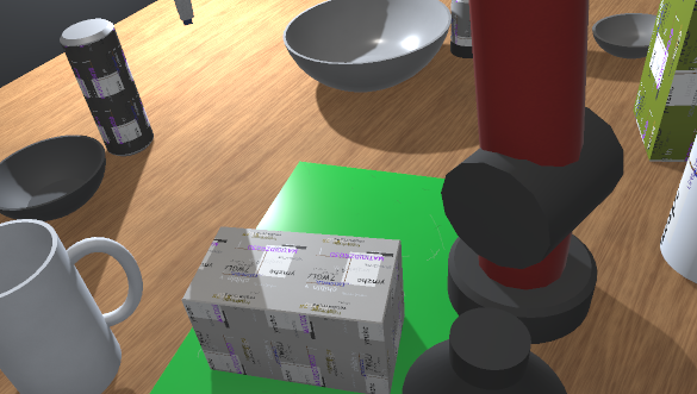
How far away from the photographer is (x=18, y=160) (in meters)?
0.587

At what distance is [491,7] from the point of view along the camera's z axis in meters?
0.297

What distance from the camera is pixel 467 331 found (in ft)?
0.781

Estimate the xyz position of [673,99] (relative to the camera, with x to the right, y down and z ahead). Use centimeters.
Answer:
(25.1, -7.5, 49.9)

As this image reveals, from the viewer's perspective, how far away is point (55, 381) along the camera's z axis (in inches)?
14.52

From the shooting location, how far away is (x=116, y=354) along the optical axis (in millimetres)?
412

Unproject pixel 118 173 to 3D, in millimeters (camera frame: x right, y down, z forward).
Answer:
(-239, -25, 608)

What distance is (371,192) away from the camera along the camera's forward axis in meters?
0.542

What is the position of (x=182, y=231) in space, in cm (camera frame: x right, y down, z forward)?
(-14.8, 3.1, 52.5)

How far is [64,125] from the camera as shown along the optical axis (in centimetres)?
69.8

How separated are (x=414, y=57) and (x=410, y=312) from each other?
0.952 feet

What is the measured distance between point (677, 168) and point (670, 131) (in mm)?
34

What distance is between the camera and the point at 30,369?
0.357m

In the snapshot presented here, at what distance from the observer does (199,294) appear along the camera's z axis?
36.1 centimetres
